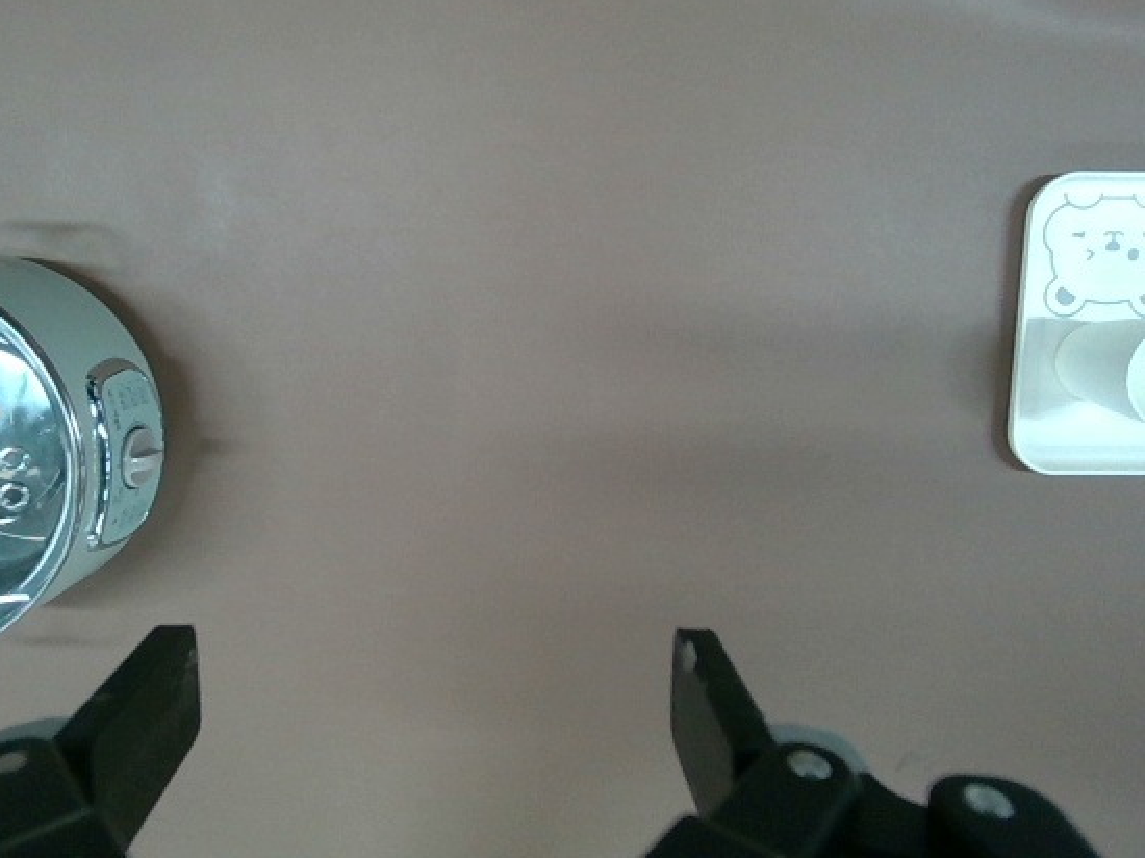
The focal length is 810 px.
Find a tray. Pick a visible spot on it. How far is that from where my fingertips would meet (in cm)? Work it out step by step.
Where the fingertips would meet: at (434, 672), depth: about 16.4 cm
Tray: at (1075, 446), depth: about 59.8 cm
Forward = object depth - fingertip depth = 59.8 - 16.4 = 43.4 cm
Right of the fingertips: about 45.1 cm
Down from the fingertips: about -0.3 cm
Distance = sqrt(forward^2 + right^2 + down^2) = sqrt(43.4^2 + 45.1^2 + (-0.3)^2) = 62.6 cm
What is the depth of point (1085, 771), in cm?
63.5
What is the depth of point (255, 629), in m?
0.625
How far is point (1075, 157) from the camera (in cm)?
58.1
